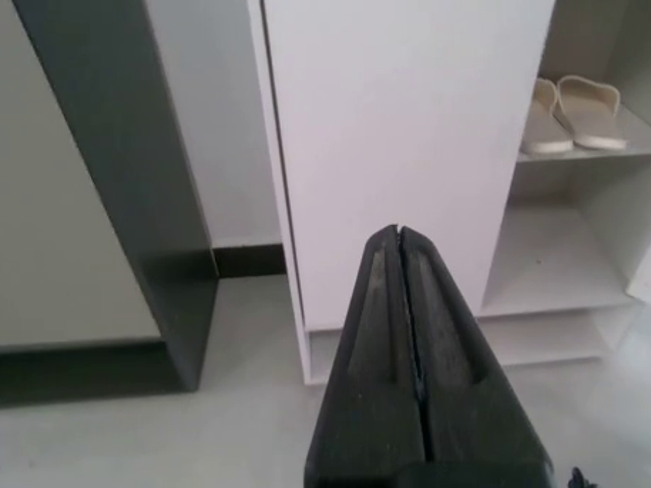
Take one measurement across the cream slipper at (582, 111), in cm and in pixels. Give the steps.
Physical size: about 8.4 cm
Edges: (556, 110), (616, 114)
Size in the image = sqrt((616 - 556)^2 + (114 - 110)^2) = 60 px
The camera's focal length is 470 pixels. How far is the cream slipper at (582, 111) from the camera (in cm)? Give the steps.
Depth = focal length * physical size / size in the image = 470 * 8.4 / 60 = 65.8 cm
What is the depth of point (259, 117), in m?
0.752
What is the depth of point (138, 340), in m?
0.660
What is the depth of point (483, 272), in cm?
64.3
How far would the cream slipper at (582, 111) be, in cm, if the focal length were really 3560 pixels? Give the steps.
Depth = focal length * physical size / size in the image = 3560 * 8.4 / 60 = 498.4 cm
